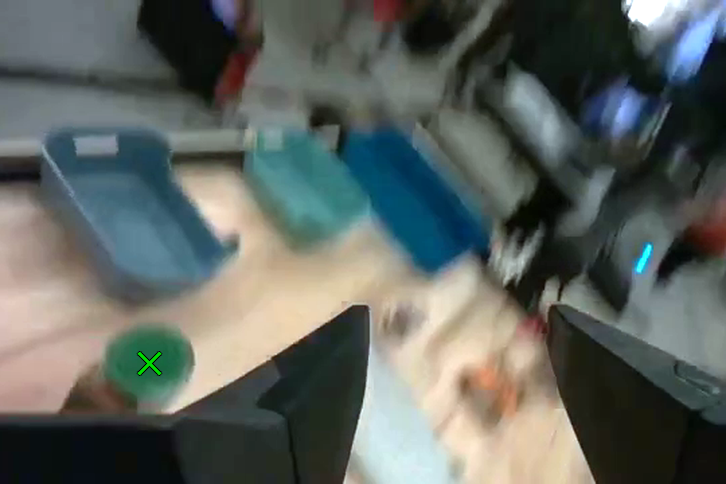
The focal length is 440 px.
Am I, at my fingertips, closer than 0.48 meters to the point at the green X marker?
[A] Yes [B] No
A
